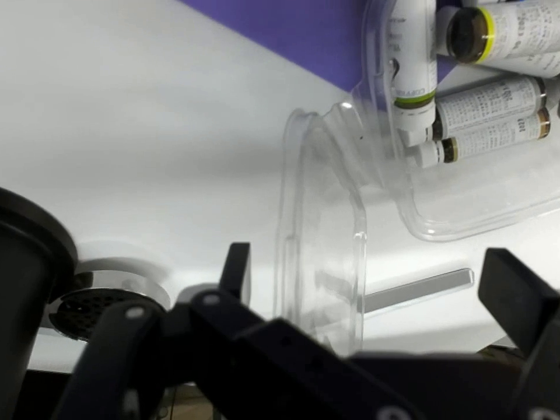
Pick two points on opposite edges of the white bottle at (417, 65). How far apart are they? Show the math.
Physical size ≈ 2.1 cm
Edges: (395, 66), (436, 65)
Size in pixels = sqrt((436 - 395)^2 + (66 - 65)^2) = 41 px
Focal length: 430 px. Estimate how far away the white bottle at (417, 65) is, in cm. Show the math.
Distance from the camera = focal length * physical size / size in pixels = 430 * 2.1 / 41 = 22.0 cm
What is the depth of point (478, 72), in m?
0.25
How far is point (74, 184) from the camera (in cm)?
28.0
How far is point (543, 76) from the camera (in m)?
0.23
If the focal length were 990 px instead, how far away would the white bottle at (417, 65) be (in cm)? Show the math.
Distance from the camera = focal length * physical size / size in pixels = 990 * 2.1 / 41 = 50.7 cm
